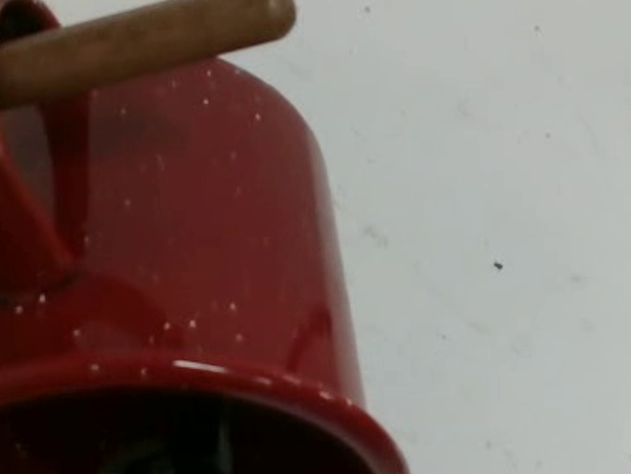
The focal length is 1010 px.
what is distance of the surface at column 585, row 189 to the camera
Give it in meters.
The surface at column 585, row 189 sits about 0.392 m away.
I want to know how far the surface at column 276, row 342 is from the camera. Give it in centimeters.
Roughly 15.8 cm.
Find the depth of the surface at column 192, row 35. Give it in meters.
0.145 m or so.
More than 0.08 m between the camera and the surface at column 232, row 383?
yes
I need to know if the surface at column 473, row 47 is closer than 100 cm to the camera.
yes
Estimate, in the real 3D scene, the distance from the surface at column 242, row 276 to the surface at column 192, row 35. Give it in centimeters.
Approximately 4.2 cm.
